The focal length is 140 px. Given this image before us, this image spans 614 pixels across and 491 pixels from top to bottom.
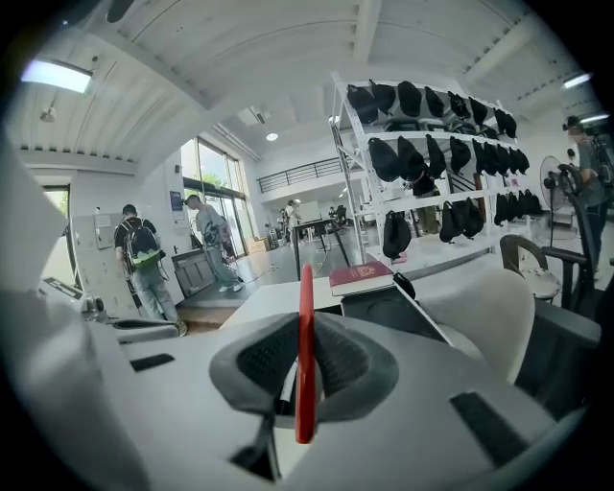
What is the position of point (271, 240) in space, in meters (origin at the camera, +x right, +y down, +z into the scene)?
(-1.365, -0.148, 5.594)

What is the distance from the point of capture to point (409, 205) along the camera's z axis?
701 millimetres

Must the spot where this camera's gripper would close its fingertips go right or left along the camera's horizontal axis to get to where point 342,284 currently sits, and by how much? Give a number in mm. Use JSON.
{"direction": "right", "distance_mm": 129}

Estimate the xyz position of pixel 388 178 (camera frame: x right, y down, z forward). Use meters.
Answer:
(0.440, -0.349, 0.677)

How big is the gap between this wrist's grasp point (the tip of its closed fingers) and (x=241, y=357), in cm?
6.0

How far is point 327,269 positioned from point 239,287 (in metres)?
1.371

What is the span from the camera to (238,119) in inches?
142.83

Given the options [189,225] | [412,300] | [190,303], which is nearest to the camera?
[412,300]

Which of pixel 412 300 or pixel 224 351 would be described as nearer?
pixel 224 351

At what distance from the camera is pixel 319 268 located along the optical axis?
225.2cm

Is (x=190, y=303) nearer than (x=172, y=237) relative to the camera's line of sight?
Yes

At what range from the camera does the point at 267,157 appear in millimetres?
5545

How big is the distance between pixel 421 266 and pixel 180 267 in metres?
3.282

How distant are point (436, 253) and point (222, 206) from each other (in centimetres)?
546.2

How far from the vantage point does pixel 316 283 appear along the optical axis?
616 mm

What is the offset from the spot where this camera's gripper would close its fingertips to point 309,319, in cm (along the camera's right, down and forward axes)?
(1.0, 0.8, 0.3)

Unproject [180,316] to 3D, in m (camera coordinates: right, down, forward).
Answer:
(-1.807, 1.058, 1.574)

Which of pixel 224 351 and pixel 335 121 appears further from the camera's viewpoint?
pixel 335 121

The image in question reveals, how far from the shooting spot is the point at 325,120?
4.774m

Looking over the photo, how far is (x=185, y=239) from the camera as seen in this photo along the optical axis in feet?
8.938

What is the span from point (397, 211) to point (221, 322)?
1.914 metres

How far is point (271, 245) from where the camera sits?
18.452 feet

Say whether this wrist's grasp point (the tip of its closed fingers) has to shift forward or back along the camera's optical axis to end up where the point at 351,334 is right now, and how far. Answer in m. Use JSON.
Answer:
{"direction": "back", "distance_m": 0.038}

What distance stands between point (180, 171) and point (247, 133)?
3.091 m

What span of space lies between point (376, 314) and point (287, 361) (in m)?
0.221

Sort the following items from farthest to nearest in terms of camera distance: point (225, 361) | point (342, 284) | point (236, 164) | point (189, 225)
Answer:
1. point (236, 164)
2. point (189, 225)
3. point (342, 284)
4. point (225, 361)

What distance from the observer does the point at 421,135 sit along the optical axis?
1.965 ft
